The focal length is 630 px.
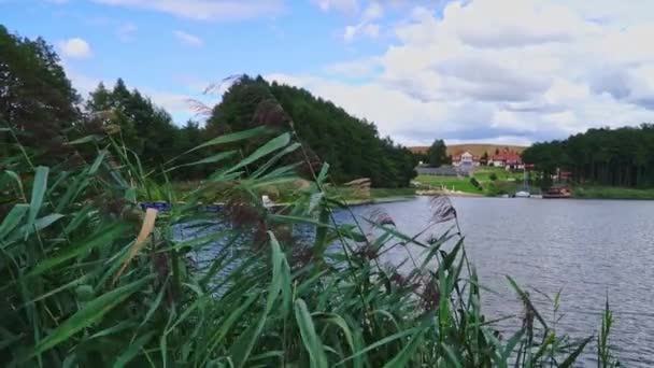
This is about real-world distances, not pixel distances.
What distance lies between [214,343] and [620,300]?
17.9 metres

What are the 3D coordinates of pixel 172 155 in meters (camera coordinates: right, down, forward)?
(-1.21, -0.22, 4.98)

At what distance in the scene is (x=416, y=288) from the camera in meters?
3.73

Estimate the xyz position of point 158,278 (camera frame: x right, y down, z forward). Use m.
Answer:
(-0.78, 0.44, 2.96)

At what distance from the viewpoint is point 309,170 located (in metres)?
3.32

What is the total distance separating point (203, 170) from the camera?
392 centimetres

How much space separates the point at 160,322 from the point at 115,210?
0.57 meters

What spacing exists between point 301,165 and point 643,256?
31.1 metres

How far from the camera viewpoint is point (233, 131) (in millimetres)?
3432

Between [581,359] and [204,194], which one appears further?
[581,359]

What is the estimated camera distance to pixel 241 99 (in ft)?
10.6

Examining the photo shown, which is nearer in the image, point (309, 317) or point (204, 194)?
point (309, 317)

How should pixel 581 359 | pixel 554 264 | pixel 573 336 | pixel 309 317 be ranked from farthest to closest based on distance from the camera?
pixel 554 264 > pixel 573 336 > pixel 581 359 > pixel 309 317

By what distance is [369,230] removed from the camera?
13.1ft

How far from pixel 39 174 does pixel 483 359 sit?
115 inches

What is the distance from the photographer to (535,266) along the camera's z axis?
25.9 metres

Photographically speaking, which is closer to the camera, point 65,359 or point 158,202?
point 65,359

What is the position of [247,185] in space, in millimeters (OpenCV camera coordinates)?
(-388, 8, 3113)

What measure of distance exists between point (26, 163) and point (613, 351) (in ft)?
39.5

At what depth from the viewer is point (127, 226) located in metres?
2.96

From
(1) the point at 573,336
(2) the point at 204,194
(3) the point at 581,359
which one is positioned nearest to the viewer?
(2) the point at 204,194

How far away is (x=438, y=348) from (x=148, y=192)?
1.93m

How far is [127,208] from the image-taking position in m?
3.00
